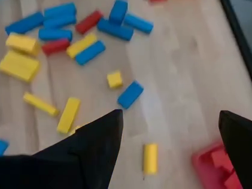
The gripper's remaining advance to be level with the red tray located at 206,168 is 24.3 cm.
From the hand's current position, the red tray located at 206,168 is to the right.
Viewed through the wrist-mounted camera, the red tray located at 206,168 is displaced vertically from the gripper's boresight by 28.0 cm down.
